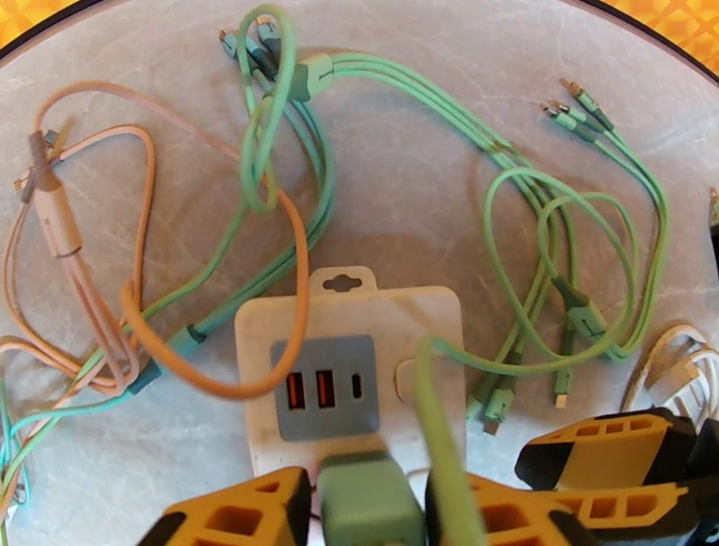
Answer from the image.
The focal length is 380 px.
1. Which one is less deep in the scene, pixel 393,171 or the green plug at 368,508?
the green plug at 368,508
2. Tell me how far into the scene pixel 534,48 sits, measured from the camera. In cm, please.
18.2 cm
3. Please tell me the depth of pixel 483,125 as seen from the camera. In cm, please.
16.5 cm
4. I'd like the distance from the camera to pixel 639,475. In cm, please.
9.6 cm
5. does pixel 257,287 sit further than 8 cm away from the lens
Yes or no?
yes
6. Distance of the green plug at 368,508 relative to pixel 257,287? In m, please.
0.096 m
